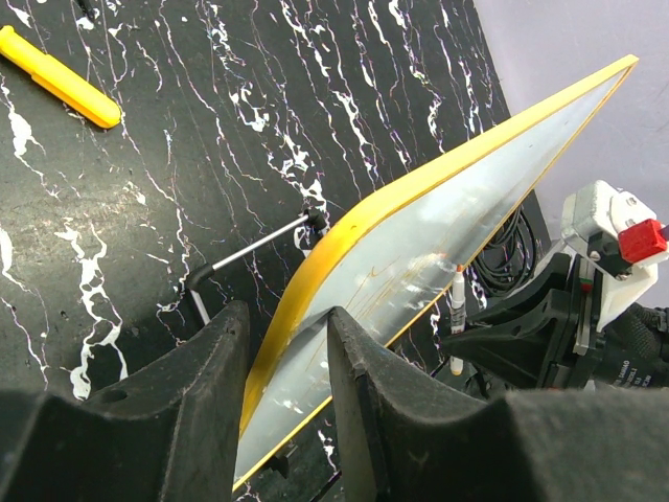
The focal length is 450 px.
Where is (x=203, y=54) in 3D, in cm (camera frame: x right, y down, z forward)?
(-11.0, -16.4, 37.0)

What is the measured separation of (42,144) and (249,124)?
6.71 inches

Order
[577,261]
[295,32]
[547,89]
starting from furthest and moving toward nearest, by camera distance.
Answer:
[547,89] → [295,32] → [577,261]

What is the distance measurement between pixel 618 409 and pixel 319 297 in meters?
0.098

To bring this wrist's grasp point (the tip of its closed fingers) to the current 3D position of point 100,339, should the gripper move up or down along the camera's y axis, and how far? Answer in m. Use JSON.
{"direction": "down", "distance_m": 0.039}

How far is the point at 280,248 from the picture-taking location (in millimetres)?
397

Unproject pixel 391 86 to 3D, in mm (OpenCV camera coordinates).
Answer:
(67, -198, 554)

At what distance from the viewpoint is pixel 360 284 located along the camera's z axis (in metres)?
0.166

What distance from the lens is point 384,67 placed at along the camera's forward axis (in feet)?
1.804

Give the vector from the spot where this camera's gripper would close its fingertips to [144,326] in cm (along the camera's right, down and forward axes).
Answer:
(-11.6, 3.4, 15.5)

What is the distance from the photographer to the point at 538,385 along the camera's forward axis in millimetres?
345

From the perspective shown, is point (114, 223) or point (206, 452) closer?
point (206, 452)

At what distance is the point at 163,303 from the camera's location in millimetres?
315

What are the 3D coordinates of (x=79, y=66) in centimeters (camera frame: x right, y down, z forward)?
(-17.7, -12.8, 29.7)

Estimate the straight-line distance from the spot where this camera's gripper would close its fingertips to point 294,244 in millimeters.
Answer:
262

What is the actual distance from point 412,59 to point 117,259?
0.464m

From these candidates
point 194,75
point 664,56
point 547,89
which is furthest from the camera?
point 547,89

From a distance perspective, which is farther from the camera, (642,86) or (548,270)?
(642,86)

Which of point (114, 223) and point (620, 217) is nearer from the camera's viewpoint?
point (620, 217)

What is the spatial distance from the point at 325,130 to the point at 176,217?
0.196m

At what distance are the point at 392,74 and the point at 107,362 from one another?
1.494 ft

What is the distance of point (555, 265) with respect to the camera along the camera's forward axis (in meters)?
0.320

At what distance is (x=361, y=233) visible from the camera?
0.109 m

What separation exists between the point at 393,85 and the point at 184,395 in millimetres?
542

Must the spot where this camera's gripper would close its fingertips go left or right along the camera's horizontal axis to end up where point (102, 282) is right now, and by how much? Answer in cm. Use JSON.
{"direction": "left", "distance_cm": 13.8}

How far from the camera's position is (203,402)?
0.242 feet

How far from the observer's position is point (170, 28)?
0.353 metres
